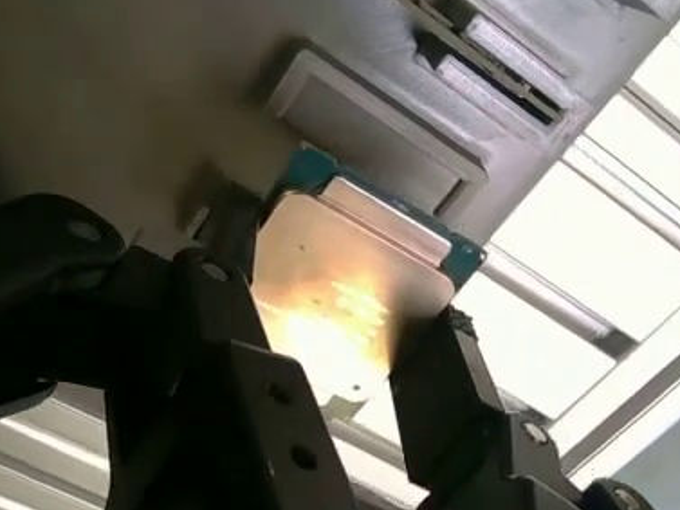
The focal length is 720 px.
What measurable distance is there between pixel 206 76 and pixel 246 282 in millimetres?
87

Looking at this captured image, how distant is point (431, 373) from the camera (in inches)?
5.58

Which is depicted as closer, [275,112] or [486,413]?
[486,413]

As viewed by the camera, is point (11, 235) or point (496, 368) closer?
point (11, 235)

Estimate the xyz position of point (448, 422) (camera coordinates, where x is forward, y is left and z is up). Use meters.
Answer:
(0.129, -0.020, -0.031)

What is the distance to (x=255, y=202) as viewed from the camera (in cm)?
14.2

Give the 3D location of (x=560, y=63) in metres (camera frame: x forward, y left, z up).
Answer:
(0.183, -0.055, 0.048)

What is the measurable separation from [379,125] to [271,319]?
0.061 meters

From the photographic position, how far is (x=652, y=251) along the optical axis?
0.723 ft

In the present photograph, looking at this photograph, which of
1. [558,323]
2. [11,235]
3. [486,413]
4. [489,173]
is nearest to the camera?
[11,235]

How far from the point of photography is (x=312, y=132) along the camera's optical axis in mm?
180

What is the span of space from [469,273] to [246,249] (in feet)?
0.151

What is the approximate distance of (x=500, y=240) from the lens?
21.6 cm

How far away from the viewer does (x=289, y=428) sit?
0.080 meters

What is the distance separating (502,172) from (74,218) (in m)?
0.124

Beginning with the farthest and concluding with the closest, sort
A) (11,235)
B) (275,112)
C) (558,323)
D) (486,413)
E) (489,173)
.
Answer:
1. (558,323)
2. (489,173)
3. (275,112)
4. (486,413)
5. (11,235)

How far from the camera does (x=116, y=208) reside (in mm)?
197

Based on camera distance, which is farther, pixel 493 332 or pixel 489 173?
pixel 493 332

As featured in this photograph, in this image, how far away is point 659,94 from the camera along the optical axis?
7.79 inches

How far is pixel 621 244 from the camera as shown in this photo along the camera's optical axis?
0.717ft

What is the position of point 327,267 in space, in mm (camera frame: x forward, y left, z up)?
(141, 3, -3)

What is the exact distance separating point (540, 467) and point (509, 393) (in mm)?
137

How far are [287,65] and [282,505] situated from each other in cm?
13.5
